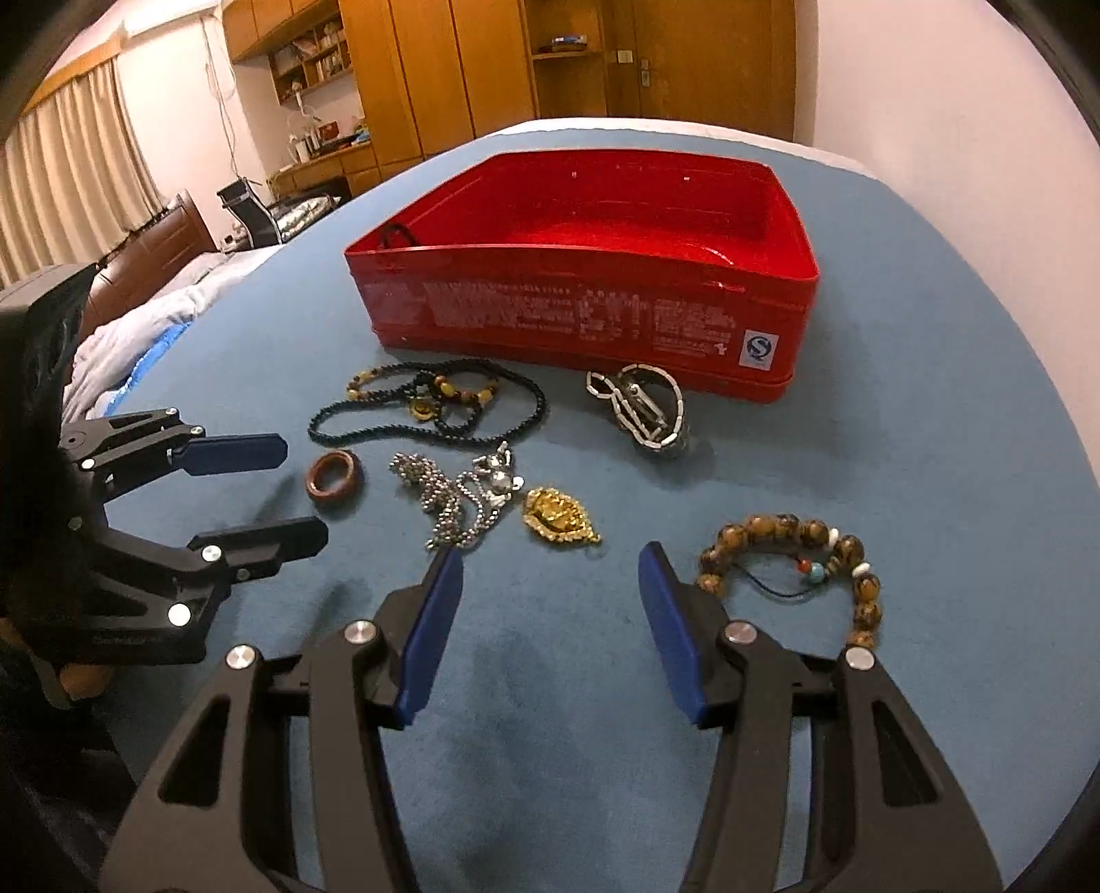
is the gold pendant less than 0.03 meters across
Yes

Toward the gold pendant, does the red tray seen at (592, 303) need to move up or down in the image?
Down

